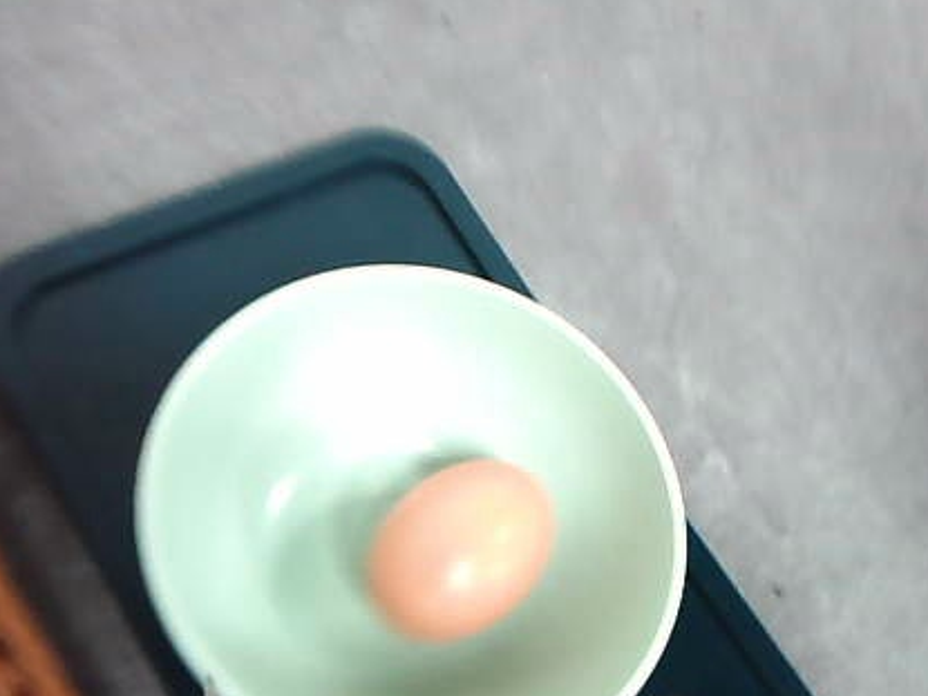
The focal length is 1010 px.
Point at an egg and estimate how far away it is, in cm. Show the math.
Position in the image: (464, 547)
Endpoints: (386, 617), (538, 482)
Apparent size = √((538 − 386)² + (617 − 482)²) = 203 px
Physical size ≈ 5.8 cm
Distance from the camera = focal length × physical size / apparent size = 1010 × 5.8 / 203 = 28.9 cm
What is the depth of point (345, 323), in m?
0.281
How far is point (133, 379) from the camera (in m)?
0.309
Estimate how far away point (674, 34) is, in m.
0.418
